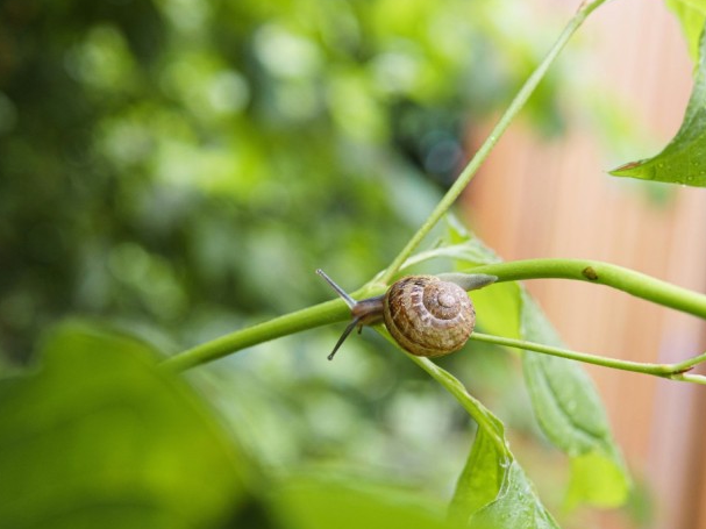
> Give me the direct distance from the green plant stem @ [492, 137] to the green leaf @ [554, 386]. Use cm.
Approx. 8.2 centimetres
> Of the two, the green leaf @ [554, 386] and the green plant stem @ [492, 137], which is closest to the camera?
The green plant stem
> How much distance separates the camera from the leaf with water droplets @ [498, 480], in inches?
Approx. 13.1 inches
